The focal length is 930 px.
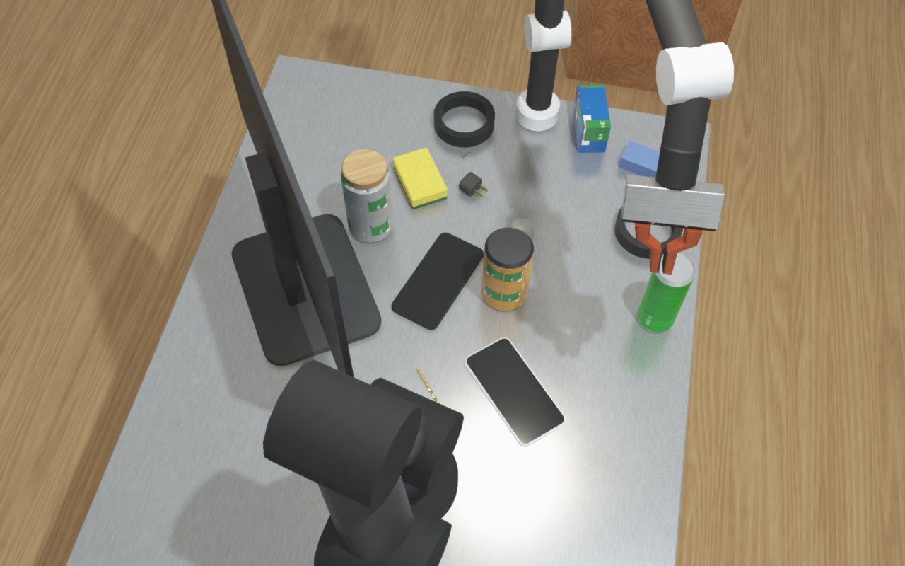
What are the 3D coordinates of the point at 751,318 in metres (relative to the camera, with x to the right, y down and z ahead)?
(0.771, 0.092, 2.394)

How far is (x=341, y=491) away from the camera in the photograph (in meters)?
0.785

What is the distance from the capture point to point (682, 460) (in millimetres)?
1213

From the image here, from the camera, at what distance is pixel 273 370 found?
1.275m

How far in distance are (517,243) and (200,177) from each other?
160.7 centimetres

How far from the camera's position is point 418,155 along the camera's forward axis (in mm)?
1440

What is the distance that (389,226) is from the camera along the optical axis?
4.518ft

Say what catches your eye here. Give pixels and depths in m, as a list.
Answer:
- can (507,268): 1.225 m
- monitor (292,240): 1.203 m

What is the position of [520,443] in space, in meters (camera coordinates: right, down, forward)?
(0.089, 0.210, 1.216)

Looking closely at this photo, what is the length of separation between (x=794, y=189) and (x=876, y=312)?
0.417 meters

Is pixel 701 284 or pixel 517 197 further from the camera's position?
pixel 701 284

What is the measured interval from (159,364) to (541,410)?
52.7 cm

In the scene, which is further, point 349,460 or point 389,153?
point 389,153

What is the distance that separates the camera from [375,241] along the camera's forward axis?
1.379 metres

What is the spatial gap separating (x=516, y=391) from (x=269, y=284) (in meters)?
0.386

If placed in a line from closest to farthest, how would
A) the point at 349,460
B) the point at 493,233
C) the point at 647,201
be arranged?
the point at 349,460 < the point at 647,201 < the point at 493,233

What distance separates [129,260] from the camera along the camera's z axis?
8.101ft

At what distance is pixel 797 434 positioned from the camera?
223.0 cm
